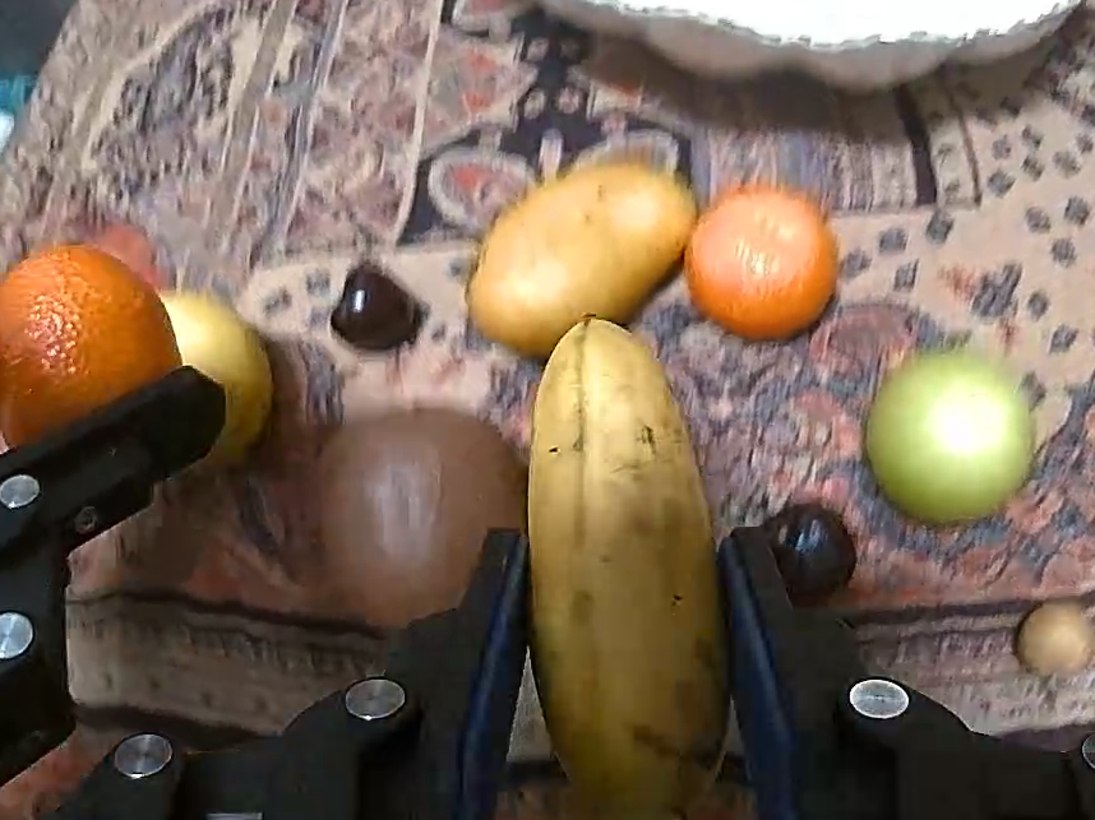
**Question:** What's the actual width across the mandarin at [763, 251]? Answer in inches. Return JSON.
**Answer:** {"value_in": 1.8}

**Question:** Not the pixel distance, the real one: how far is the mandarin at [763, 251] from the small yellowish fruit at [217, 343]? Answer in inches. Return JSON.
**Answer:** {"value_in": 6.6}

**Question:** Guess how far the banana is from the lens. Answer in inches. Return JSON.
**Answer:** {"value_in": 4.0}

